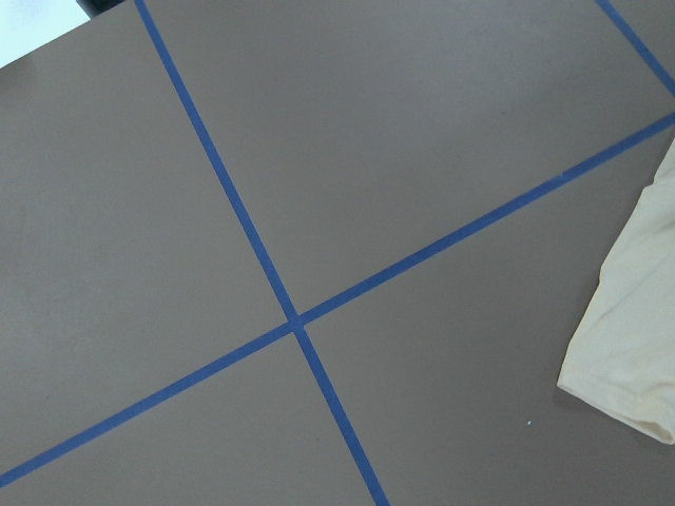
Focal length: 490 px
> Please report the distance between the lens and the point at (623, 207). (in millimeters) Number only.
433
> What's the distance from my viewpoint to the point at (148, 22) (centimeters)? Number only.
54
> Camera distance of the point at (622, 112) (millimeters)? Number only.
456
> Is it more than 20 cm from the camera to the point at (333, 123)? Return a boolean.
true
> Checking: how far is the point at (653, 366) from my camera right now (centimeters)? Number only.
39
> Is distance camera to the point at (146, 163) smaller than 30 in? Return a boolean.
true
